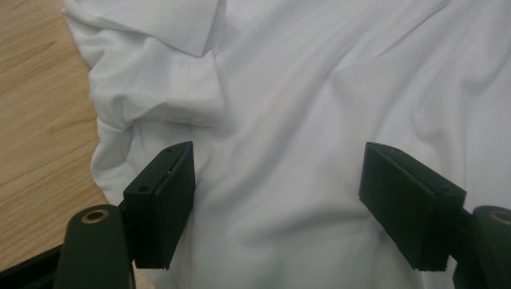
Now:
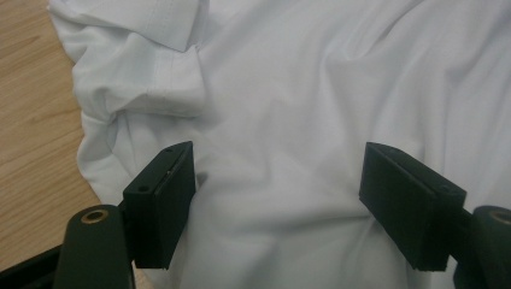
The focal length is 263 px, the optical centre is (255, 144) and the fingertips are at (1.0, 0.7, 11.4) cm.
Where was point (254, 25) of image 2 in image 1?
[274, 31]
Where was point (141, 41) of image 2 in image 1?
[158, 46]
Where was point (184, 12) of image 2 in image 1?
[204, 18]
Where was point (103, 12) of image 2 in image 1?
[119, 15]
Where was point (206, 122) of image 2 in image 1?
[223, 131]
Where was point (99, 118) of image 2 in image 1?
[115, 126]
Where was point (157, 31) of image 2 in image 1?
[174, 36]
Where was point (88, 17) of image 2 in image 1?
[104, 20]
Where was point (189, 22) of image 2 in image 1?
[209, 28]
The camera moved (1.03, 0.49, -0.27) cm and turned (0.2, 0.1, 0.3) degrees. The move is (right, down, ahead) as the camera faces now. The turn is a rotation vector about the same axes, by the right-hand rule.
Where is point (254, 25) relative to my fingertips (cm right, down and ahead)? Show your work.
Match in image 1: (274, 31)
Lens distortion: small
With the camera's turn undone = (274, 31) rotated by (-0.2, -0.1, -0.3) degrees = (273, 32)
Disparity in x = 273 - 254 = 19 px
Pixels from centre = 273 - 255 = 18 px
Depth = (focal length · move right - pixels from centre · move ahead) / disparity = (263 · 1.03 - 18 · (-0.27)) / 19 = (270.89 - (-4.86)) / 19 = 275.75 / 19 = 14.5 cm
Right of the camera = (x - centre x) · depth / focal length = (254 - 255) · 14.5 / 263 = -0.1 cm
Down from the camera = (y - centre y) · depth / focal length = (25 - 144) · 14.5 / 263 = -6.6 cm
From the fingertips = (right, down, depth) - fingertips = (-0.1, -6.6, 14.5) - (1.0, 0.7, 11.4) = (-1.1, -7.3, 3.1) cm
Between the fingers? no
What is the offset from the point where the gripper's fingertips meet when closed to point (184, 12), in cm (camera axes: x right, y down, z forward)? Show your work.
Match in image 1: (204, 18)
Lens distortion: small
With the camera's turn undone = (204, 18) rotated by (-0.2, -0.1, -0.3) degrees = (203, 19)
Disparity in x = 203 - 184 = 19 px
Pixels from centre = 203 - 255 = -52 px
Depth = (focal length · move right - pixels from centre · move ahead) / disparity = (263 · 1.03 - (-52) · (-0.27)) / 19 = (270.89 - 14.04) / 19 = 256.85 / 19 = 13.5 cm
Right of the camera = (x - centre x) · depth / focal length = (184 - 255) · 13.5 / 263 = -3.6 cm
Down from the camera = (y - centre y) · depth / focal length = (12 - 144) · 13.5 / 263 = -6.8 cm
From the fingertips = (right, down, depth) - fingertips = (-3.6, -6.8, 13.5) - (1.0, 0.7, 11.4) = (-4.6, -7.5, 2.1) cm
Between the fingers? no
